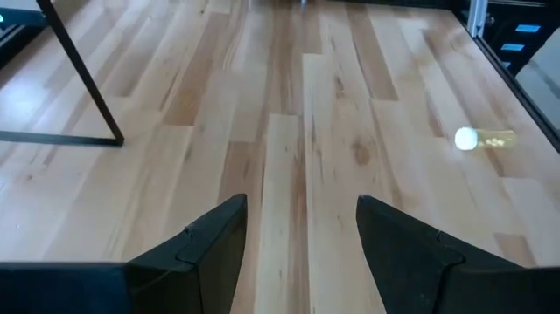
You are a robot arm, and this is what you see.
Measure the gap from the fingertips to the bottle at (483, 138). A rough figure will do. Spell it out.
Three hundred forty-two millimetres.
